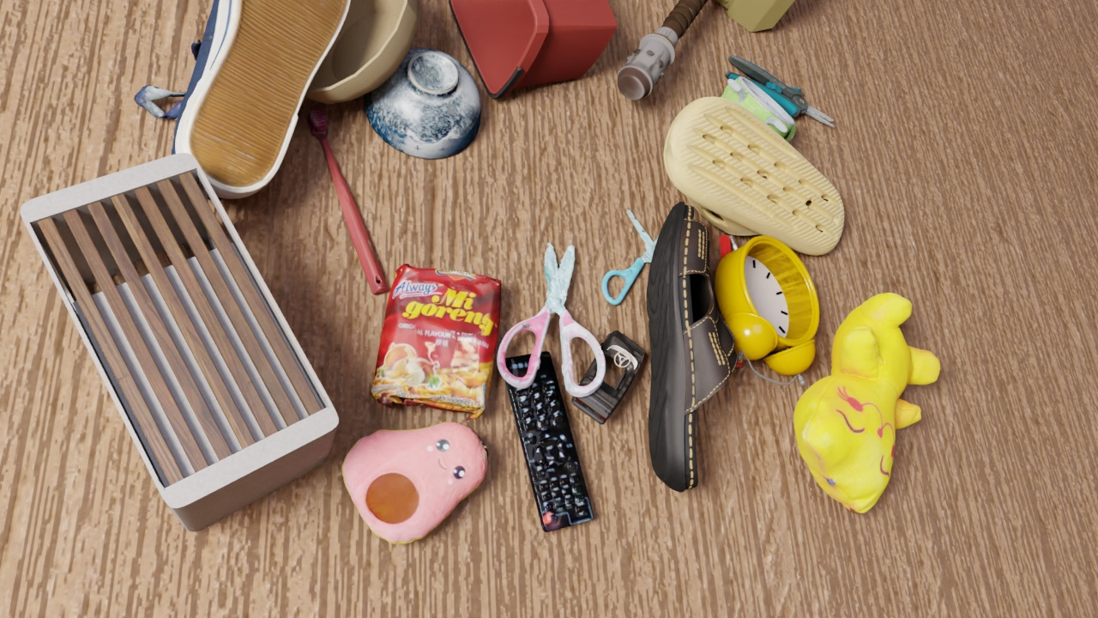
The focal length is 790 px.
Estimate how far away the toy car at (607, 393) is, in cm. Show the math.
Opposite edges: (630, 338), (586, 414)
Actual size parallel to the image plane ≈ 7.8 cm
Apparent size = √((630 − 586)² + (414 − 338)²) = 88 px
Depth = focal length × actual size / apparent size = 790 × 7.8 / 88 = 70.0 cm
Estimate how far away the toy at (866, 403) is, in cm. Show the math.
Opposite edges: (911, 304), (821, 488)
Actual size parallel to the image plane ≈ 19.5 cm
Apparent size = √((911 − 821)² + (488 − 304)²) = 205 px
Depth = focal length × actual size / apparent size = 790 × 19.5 / 205 = 75.1 cm
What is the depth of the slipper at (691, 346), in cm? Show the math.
Opposite edges: (684, 202), (684, 491)
Actual size parallel to the image plane ≈ 25.9 cm
Apparent size = 491 − 202 = 289 px
Depth = focal length × actual size / apparent size = 790 × 25.9 / 289 = 70.8 cm
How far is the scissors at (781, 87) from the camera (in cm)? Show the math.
Opposite edges: (732, 55), (834, 126)
Actual size parallel to the image plane ≈ 14.5 cm
Apparent size = √((834 − 732)² + (126 − 55)²) = 124 px
Depth = focal length × actual size / apparent size = 790 × 14.5 / 124 = 92.4 cm
